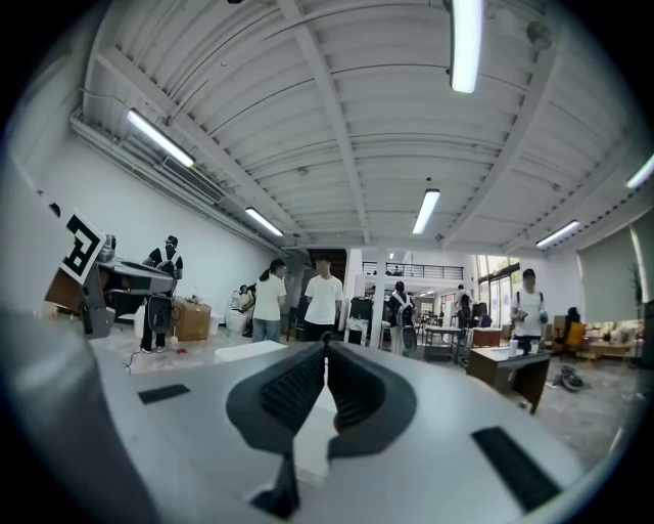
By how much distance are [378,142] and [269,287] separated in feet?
6.948

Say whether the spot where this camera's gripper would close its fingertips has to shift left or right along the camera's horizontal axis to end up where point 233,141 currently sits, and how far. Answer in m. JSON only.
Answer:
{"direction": "left", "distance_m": 1.205}

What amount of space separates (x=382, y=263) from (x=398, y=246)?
0.576 m

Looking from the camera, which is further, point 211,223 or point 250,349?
point 211,223

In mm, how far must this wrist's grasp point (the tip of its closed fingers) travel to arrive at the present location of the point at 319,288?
1776

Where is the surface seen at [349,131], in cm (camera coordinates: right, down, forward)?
(21.1, -137.1, 131.8)

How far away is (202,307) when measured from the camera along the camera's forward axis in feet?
7.295

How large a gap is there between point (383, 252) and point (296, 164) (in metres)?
2.696

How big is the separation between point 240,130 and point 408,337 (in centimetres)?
375.5

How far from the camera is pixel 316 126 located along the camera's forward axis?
1.299 m

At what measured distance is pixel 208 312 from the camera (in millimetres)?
2300

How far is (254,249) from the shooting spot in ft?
13.974

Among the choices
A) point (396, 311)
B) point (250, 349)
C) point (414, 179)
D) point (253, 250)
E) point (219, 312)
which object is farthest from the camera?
point (253, 250)

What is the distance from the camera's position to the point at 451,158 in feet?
4.269

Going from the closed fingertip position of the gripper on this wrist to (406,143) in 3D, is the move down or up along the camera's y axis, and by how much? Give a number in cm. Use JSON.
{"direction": "up", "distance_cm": 133.9}

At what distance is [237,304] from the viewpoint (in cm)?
345.9

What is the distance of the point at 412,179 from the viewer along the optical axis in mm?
1802

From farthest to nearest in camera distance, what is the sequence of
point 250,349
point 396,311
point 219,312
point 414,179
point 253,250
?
point 253,250, point 219,312, point 396,311, point 414,179, point 250,349

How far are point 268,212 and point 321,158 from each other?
1.870 meters

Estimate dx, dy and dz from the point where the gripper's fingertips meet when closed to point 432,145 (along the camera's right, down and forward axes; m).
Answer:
(1.115, -1.316, 1.134)

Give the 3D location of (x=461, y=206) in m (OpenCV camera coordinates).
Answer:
(2.175, -0.942, 2.014)

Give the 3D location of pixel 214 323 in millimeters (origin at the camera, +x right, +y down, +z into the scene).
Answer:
(-2312, 1213, 2555)

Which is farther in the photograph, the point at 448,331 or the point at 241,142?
the point at 448,331

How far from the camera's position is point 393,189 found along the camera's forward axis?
2075 millimetres

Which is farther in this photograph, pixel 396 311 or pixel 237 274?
pixel 237 274

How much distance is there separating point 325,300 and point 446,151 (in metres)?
2.235

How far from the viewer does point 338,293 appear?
1900 mm
